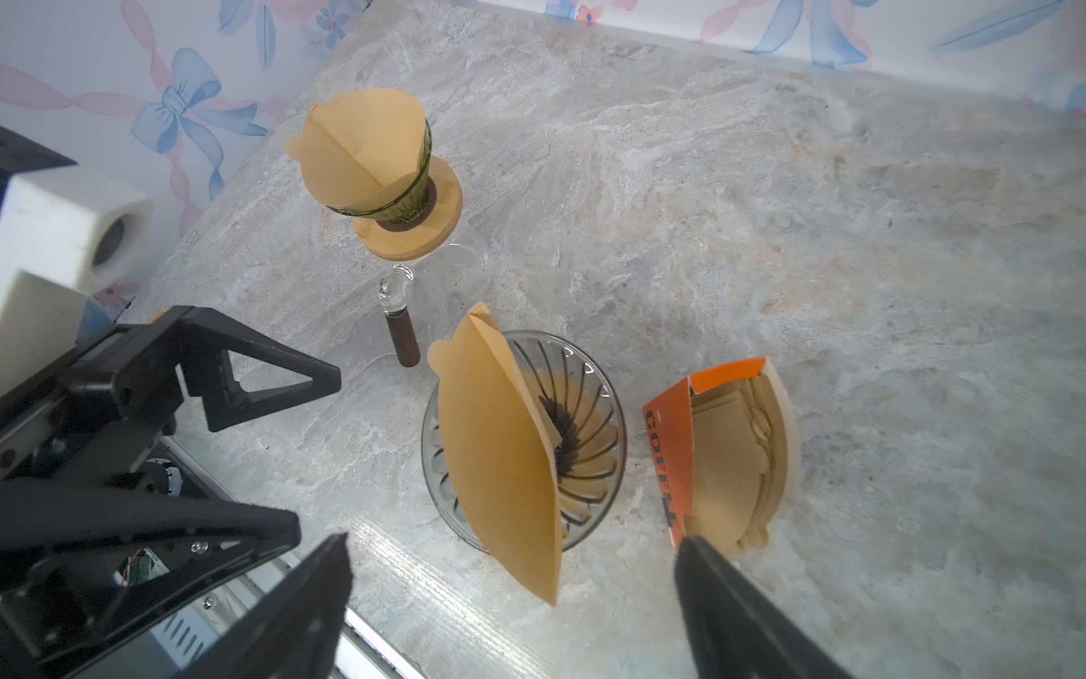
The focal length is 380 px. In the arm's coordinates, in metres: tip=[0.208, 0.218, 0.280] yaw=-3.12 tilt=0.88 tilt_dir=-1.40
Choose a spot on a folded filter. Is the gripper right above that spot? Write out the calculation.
Folded filter: pixel (499, 470)
Going straight down, the gripper lands at: (539, 538)
Gap right in the picture ≈ -0.015 m
Gap up in the picture ≈ 0.025 m
Picture right, in the arm's axes = (cos(yaw), sin(yaw)) = (cos(-3.12), sin(-3.12)) = (-1.000, -0.022)
Picture up, in the arm's axes = (-sin(yaw), cos(yaw)) = (0.022, -1.000)
Move = gap right × picture right + gap up × picture up = -0.015 × (-1.000, -0.022) + 0.025 × (0.022, -1.000) = (0.016, -0.025) m
New position = tip + move = (0.208, 0.218) + (0.016, -0.025) = (0.224, 0.193) m
Length of the move = √(0.016² + (-0.025)²) = 0.030 m
Lined up (within 0.02 m)? 0.030 ≥ 0.02, so no
